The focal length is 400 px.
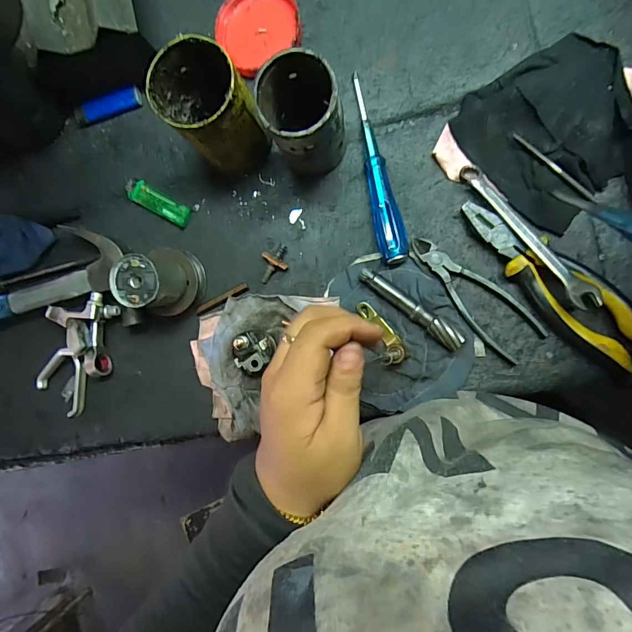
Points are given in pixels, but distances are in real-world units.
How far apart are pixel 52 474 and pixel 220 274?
138.2 cm

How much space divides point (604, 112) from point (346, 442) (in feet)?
1.23

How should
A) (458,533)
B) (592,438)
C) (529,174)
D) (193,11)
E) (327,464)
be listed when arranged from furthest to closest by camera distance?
(193,11) → (529,174) → (592,438) → (327,464) → (458,533)

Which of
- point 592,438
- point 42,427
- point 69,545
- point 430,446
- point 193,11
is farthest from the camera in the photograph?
point 69,545

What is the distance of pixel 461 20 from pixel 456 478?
428 mm

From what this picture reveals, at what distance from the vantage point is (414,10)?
0.41 metres

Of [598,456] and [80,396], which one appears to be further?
[80,396]

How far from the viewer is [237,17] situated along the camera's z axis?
1.397ft

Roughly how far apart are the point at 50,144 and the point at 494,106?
1.591ft

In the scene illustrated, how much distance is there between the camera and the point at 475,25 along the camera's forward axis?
39.5 centimetres

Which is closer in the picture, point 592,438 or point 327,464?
point 327,464

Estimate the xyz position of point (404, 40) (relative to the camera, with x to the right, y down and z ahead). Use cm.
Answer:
(9.0, -27.9, 40.6)

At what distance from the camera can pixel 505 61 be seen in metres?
0.39

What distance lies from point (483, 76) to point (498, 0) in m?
0.08

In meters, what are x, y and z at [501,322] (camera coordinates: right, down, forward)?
(0.180, 0.006, 0.387)

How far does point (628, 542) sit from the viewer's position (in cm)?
14.6

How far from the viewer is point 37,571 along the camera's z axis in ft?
4.82

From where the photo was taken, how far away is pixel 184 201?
44.3 centimetres

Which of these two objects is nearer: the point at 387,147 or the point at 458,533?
the point at 458,533

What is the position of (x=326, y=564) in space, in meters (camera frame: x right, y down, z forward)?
(0.004, 0.098, 0.157)

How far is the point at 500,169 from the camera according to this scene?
387mm

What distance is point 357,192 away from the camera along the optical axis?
0.42 m

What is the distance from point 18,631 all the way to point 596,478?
169.5 cm
